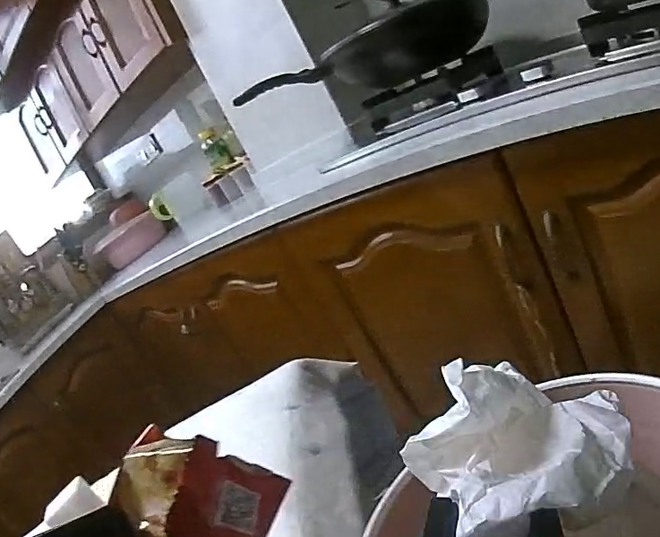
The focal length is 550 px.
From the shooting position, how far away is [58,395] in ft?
4.88

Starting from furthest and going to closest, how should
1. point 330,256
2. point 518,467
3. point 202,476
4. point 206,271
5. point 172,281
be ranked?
point 172,281
point 206,271
point 330,256
point 202,476
point 518,467

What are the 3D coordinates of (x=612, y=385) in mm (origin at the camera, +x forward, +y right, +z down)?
(267, 153, 61)

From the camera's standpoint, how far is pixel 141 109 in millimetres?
1878

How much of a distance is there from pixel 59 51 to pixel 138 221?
0.74 m

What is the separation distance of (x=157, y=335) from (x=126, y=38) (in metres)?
0.84

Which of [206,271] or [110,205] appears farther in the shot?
[110,205]

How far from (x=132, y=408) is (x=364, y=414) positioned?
123.8 cm

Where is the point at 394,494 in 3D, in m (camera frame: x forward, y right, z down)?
(0.286, 0.033, 0.124)

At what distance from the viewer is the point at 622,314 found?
2.206ft

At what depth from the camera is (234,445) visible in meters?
0.49

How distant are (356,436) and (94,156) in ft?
6.83

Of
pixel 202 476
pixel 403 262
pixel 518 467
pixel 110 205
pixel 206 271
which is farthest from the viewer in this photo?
pixel 110 205

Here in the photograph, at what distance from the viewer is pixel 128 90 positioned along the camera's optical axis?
150.1 cm

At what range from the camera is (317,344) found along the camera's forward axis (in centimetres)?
110.3

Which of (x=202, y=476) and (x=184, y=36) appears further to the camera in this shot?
(x=184, y=36)

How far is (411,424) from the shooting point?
1.07m

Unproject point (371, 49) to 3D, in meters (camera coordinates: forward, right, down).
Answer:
(0.930, 0.052, -0.389)

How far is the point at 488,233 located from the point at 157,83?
1.31 metres

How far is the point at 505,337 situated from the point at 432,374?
18.7 centimetres

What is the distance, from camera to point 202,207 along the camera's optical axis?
1828 mm

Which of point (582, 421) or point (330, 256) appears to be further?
point (330, 256)

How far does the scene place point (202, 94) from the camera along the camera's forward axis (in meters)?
1.75
